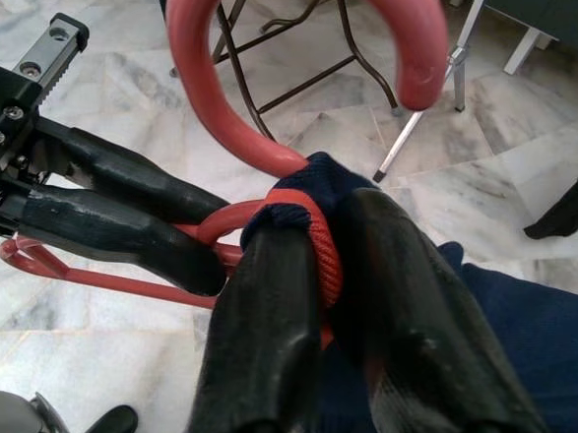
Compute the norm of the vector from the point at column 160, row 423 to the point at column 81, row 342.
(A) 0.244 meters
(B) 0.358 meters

(A)

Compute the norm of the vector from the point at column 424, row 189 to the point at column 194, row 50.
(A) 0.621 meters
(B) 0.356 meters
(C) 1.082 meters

(C)

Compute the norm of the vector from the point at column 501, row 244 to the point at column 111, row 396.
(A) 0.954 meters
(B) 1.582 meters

(A)

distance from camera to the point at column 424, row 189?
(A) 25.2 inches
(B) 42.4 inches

(B)

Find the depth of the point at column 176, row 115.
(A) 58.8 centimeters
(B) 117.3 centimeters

(B)

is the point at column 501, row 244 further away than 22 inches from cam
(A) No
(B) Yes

(B)

